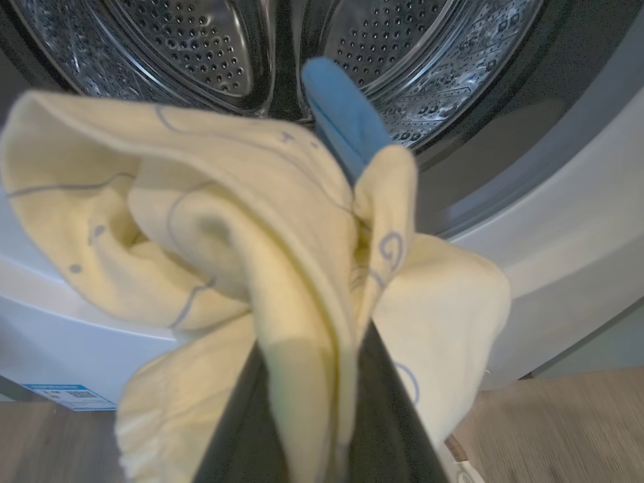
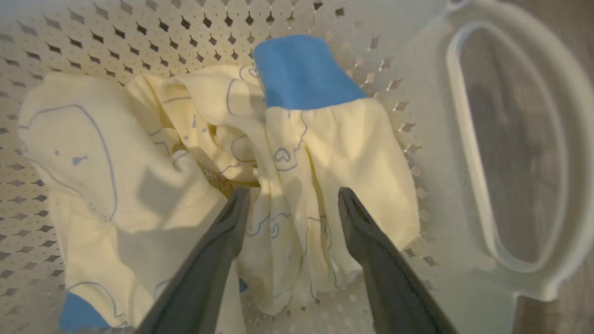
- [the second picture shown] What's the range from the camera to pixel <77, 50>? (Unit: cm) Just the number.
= 13.8
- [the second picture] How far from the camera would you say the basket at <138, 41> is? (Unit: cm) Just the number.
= 14.6
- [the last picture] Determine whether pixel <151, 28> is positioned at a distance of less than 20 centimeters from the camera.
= yes
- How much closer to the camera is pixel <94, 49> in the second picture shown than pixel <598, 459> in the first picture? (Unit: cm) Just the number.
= 30.4
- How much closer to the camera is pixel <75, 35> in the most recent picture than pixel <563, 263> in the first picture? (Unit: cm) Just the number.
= 9.7
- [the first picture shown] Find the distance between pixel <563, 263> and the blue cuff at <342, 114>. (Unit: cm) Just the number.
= 21.2
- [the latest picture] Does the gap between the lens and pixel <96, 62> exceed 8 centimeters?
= yes
